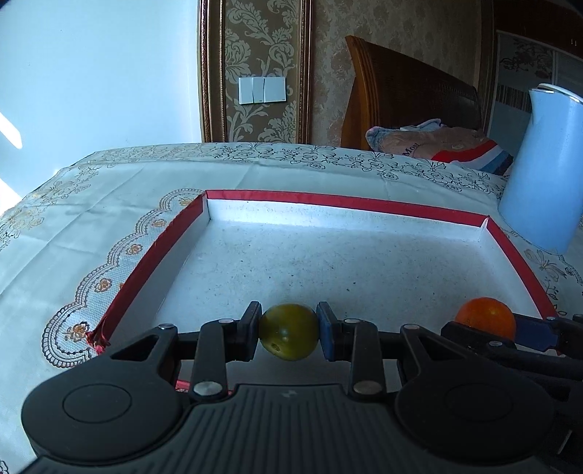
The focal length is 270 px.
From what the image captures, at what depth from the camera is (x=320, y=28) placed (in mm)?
823

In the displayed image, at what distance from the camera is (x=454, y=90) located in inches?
58.12

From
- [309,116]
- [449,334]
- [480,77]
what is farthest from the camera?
[480,77]

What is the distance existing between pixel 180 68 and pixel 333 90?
2.113 ft

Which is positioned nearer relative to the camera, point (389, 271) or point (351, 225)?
point (389, 271)

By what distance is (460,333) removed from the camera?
128mm

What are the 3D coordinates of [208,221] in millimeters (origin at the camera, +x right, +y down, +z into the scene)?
(-84, -22, 277)

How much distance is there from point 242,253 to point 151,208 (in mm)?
156

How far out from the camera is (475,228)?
253 mm

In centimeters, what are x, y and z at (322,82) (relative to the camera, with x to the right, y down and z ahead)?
(13.6, -64.9, 96.4)

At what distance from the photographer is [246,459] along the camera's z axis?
0.04 metres

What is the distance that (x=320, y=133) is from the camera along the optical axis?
42.82 inches

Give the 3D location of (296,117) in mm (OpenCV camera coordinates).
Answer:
(27, -457, 927)

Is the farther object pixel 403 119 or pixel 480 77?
pixel 480 77

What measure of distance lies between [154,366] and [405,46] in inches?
65.94

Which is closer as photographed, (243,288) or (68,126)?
(243,288)

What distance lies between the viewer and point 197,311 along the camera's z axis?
0.607 ft

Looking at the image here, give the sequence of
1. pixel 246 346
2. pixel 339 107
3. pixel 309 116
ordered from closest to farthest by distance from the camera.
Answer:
pixel 246 346
pixel 309 116
pixel 339 107

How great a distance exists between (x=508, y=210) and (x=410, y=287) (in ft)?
0.88

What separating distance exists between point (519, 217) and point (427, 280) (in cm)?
23.9

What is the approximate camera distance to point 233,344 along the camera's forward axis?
3.87 inches

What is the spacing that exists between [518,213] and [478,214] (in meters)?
0.13

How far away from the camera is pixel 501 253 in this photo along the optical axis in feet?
0.71
